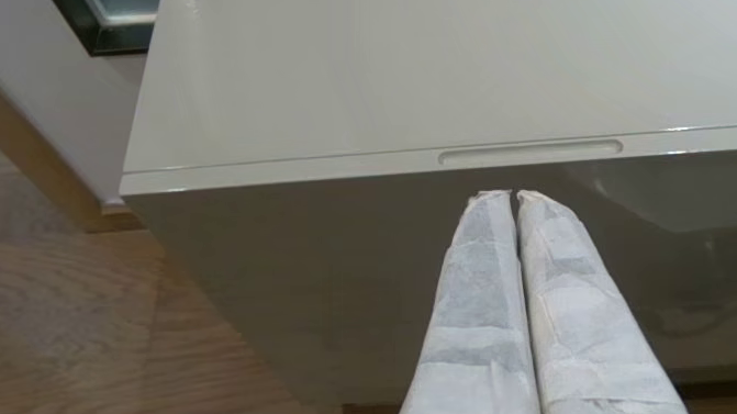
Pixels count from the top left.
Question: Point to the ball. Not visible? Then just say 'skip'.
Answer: skip

